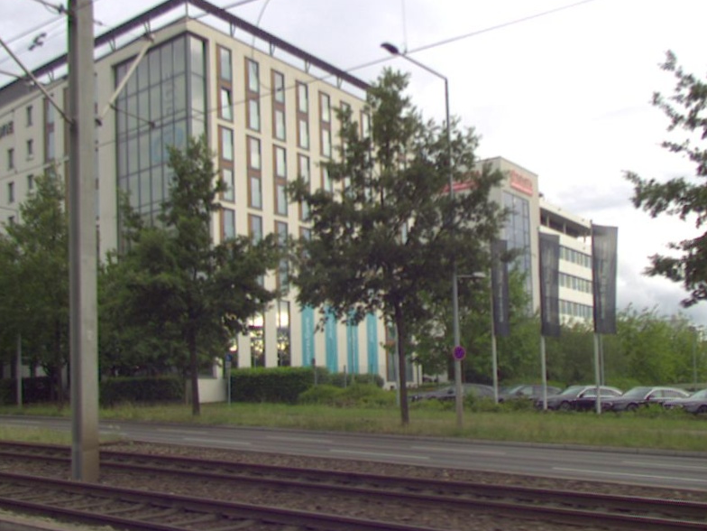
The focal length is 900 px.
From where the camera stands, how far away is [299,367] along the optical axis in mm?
64987

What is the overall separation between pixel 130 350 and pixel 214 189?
1700 cm

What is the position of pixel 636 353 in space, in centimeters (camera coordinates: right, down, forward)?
(2286, 694, 7253)

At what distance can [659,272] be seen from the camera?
70.8ft

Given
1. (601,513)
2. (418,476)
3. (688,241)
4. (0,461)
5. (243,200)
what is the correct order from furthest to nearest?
(243,200), (688,241), (0,461), (418,476), (601,513)

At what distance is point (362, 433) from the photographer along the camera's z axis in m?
29.6

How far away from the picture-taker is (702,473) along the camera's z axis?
1659 centimetres

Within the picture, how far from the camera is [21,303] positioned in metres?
45.0

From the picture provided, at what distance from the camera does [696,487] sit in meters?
13.4

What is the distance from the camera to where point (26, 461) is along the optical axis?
54.2 feet

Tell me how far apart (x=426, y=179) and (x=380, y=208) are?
150 inches

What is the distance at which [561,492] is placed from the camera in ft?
36.2

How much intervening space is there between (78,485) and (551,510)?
6.88m

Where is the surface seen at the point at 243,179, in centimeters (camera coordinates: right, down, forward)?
(-756, -566, 6233)

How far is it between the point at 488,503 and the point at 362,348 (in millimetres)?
62148

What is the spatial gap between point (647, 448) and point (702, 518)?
13278 millimetres

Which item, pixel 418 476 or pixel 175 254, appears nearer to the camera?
pixel 418 476

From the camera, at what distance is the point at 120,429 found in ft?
115

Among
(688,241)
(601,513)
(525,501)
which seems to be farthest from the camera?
(688,241)

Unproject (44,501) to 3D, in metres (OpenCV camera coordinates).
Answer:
(-4.01, 2.98, 11.43)

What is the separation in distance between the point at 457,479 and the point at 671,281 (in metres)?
12.2

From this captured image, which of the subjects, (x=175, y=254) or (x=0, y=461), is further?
(x=175, y=254)

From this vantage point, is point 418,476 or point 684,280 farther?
point 684,280
